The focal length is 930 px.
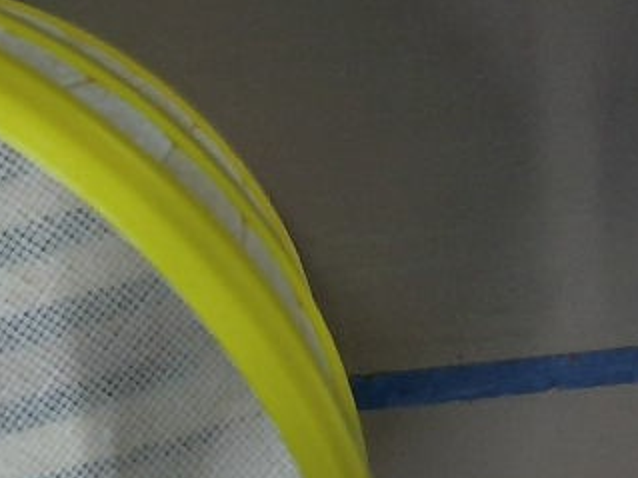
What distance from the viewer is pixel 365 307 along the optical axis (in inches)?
9.60

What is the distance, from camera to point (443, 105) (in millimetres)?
234

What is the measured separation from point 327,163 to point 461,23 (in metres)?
0.047

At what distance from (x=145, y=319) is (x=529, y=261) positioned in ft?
0.419

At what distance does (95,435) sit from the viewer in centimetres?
15.2

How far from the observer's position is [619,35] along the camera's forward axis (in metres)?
0.233

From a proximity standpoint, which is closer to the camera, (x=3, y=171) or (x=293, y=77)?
(x=3, y=171)

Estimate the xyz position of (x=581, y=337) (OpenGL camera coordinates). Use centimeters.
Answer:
(6.8, -2.5, -25.0)

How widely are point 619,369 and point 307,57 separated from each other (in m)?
0.116

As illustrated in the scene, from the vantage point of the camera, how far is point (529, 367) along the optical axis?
0.822ft

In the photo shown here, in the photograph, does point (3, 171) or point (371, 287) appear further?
point (371, 287)

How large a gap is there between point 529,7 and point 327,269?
8.2cm

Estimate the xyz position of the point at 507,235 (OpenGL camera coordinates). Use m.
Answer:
(0.048, 0.001, -0.242)

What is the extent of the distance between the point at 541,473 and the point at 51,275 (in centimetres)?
16.3

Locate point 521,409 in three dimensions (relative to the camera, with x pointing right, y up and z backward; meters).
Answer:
(0.053, -0.045, -0.253)

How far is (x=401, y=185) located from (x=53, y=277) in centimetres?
11.4

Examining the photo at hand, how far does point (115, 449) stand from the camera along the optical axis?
0.152 metres

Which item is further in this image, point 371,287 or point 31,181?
point 371,287

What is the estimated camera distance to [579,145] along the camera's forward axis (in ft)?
0.783

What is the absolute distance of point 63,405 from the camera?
150mm

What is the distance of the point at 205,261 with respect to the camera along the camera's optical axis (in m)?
0.114
